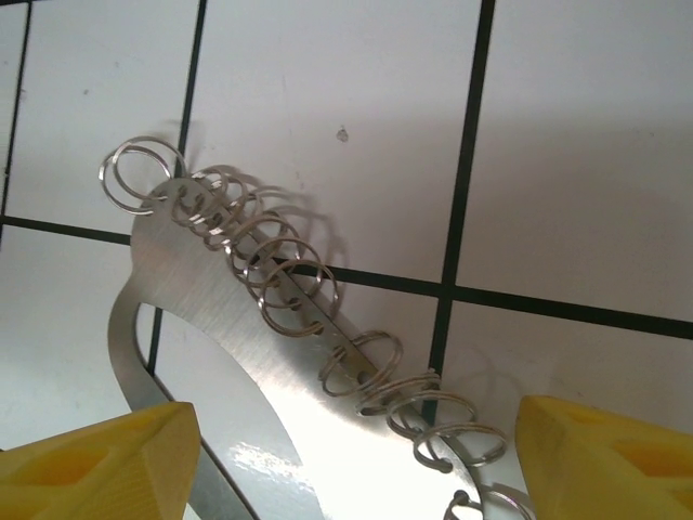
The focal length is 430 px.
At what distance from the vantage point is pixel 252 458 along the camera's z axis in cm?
13.5

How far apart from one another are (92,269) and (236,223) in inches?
2.75

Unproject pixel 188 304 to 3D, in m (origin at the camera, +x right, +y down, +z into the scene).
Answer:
(-0.055, 0.014, 0.148)

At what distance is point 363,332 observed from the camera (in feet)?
0.41

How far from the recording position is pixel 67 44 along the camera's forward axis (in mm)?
179

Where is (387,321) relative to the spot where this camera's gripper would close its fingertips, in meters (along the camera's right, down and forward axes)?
(0.009, -0.018, 0.028)

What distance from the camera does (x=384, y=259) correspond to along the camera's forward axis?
12.2 cm

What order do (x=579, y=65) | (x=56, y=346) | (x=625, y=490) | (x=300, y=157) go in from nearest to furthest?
(x=625, y=490) < (x=579, y=65) < (x=300, y=157) < (x=56, y=346)

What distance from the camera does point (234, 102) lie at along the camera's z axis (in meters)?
0.14

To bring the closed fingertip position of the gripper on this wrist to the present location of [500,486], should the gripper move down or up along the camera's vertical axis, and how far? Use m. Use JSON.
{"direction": "down", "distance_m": 0.022}

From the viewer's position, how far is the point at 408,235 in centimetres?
12.0

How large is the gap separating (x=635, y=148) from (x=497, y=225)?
0.04 metres

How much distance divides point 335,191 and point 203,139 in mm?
55

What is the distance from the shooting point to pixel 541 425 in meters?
0.08

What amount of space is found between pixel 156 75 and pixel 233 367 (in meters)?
0.11

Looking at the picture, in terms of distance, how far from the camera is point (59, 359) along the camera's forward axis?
0.17 meters

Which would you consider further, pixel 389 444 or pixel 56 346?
pixel 56 346

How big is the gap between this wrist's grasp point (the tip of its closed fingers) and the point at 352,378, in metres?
0.03

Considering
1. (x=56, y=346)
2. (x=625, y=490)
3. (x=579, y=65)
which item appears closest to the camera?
(x=625, y=490)

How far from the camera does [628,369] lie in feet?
0.32

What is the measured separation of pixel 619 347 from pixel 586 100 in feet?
0.20

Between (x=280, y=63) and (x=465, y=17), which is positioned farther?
(x=280, y=63)

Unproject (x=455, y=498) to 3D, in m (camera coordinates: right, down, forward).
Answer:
(0.029, 0.061, 0.111)

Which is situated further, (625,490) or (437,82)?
(437,82)

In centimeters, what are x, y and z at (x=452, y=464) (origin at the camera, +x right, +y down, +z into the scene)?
(2.8, 5.3, 11.2)

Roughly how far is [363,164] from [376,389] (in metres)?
0.07

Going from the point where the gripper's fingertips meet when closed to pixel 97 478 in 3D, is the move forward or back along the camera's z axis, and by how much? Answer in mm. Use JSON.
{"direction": "back", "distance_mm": 31}
